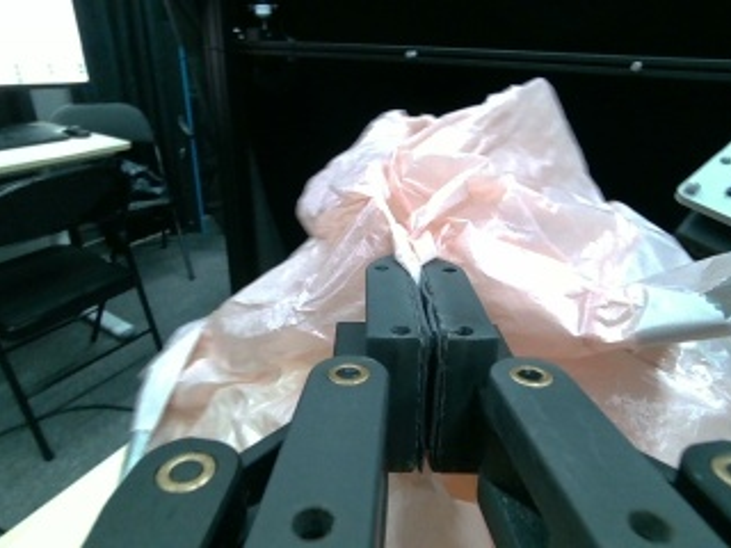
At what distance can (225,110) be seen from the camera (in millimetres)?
1607

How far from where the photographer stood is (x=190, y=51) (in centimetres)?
160.4

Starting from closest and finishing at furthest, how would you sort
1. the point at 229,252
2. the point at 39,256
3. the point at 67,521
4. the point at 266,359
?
the point at 266,359 → the point at 67,521 → the point at 39,256 → the point at 229,252

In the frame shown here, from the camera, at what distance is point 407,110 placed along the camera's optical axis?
1.314 m

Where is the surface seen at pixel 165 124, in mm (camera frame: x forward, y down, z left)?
(2443, -737, 984)

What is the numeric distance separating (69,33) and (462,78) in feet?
4.926

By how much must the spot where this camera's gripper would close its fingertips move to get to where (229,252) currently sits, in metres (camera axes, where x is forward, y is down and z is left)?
(1.722, -0.088, 0.512)

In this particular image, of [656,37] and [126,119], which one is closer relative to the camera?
[656,37]

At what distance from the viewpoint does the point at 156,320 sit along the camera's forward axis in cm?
202.5

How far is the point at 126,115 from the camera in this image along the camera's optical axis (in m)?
2.266

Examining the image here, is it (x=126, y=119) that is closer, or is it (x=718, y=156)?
(x=718, y=156)

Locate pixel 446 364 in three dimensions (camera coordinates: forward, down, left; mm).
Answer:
(81, 15, -13)

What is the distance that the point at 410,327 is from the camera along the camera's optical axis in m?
0.084

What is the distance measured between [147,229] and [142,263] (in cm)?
21.7

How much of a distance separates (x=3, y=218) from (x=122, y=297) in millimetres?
1026

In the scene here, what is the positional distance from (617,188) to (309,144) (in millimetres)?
900

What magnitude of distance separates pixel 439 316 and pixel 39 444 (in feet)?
5.380

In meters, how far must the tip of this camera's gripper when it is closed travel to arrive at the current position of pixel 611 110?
1.121

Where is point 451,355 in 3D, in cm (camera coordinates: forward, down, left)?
(8.1, 1.3, -1.4)

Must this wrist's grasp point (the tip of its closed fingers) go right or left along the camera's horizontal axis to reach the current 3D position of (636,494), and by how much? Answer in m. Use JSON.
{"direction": "right", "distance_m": 0.017}

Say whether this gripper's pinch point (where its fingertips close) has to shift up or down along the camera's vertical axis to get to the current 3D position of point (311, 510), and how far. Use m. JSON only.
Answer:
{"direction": "down", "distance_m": 0.016}

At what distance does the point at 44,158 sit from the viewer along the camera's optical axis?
4.808 ft

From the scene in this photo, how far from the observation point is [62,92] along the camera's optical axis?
2211mm

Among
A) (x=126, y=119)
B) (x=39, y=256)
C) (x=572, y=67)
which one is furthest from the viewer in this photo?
(x=126, y=119)

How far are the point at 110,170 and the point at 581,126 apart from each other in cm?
119.5

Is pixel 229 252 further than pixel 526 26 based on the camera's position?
Yes

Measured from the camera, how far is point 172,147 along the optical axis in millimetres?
2454
